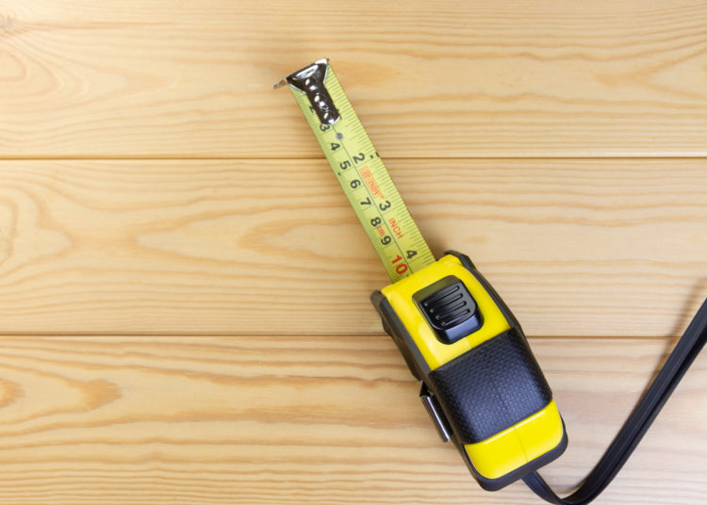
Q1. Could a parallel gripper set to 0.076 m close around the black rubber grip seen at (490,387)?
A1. Yes

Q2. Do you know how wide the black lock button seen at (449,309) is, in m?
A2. Roughly 0.019 m

